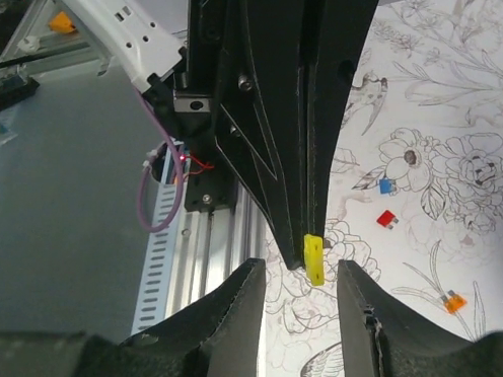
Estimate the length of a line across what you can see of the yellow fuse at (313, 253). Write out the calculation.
True size: about 2.0 cm
Opposite edges: (313, 235), (314, 285)
Apparent size = sqrt((314 - 313)^2 + (285 - 235)^2) = 50 px
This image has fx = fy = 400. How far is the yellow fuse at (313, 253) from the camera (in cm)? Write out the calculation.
Depth = focal length * true size / apparent size = 400 * 2.0 / 50 = 16.0 cm
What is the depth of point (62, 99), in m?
0.733
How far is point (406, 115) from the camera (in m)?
0.532
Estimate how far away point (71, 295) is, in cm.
50.5
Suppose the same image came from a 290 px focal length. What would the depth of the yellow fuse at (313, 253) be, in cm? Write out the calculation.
Depth = focal length * true size / apparent size = 290 * 2.0 / 50 = 11.6 cm
